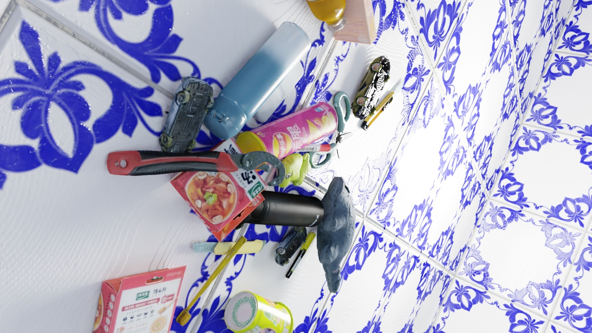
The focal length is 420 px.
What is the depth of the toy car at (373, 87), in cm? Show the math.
Edges: (386, 57), (356, 117)
Real size across the view: about 15.7 cm
Apparent size = sqrt((386 - 356)^2 + (117 - 57)^2) = 67 px
Depth = focal length * real size / apparent size = 420 * 15.7 / 67 = 98.4 cm
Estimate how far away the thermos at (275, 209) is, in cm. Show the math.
Edges: (245, 218), (323, 217)
Real size across the view: about 15.4 cm
Apparent size = sqrt((323 - 245)^2 + (218 - 217)^2) = 78 px
Depth = focal length * real size / apparent size = 420 * 15.4 / 78 = 82.9 cm
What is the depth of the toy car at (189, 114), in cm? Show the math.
Edges: (202, 80), (171, 152)
Real size across the view: about 11.3 cm
Apparent size = sqrt((202 - 171)^2 + (152 - 80)^2) = 78 px
Depth = focal length * real size / apparent size = 420 * 11.3 / 78 = 60.8 cm
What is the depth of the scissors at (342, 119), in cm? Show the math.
Edges: (346, 93), (312, 168)
Real size across the view: about 18.2 cm
Apparent size = sqrt((346 - 312)^2 + (168 - 93)^2) = 82 px
Depth = focal length * real size / apparent size = 420 * 18.2 / 82 = 93.2 cm
